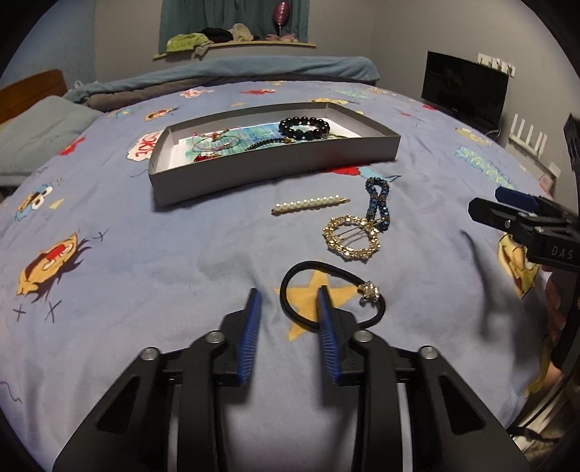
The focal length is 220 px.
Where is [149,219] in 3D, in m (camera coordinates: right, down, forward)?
(-0.129, -0.019, 0.176)

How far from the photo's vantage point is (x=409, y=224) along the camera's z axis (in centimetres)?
16.7

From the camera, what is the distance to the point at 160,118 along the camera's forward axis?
460 millimetres

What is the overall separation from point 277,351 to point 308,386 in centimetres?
2.4

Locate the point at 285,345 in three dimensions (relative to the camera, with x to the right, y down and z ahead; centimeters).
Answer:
(-0.2, 5.4, 10.5)

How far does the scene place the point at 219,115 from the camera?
0.309m

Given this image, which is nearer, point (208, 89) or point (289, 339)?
point (289, 339)

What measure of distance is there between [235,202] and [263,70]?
1.094 m

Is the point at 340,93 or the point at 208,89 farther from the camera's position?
the point at 208,89

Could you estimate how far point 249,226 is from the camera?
0.167 meters

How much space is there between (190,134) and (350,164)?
0.255m

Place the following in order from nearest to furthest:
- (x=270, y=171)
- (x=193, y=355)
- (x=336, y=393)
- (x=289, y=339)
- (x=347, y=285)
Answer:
(x=193, y=355)
(x=336, y=393)
(x=289, y=339)
(x=347, y=285)
(x=270, y=171)

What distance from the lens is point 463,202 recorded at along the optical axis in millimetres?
191

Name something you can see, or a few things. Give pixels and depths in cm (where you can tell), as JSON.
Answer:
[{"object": "black hair tie", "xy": [328, 296]}, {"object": "gray tray", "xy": [276, 165], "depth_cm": 20.8}]

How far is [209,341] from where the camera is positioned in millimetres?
74

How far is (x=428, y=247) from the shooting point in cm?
14.9

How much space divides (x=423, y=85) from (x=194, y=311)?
2.019 m

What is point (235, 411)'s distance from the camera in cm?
7.9
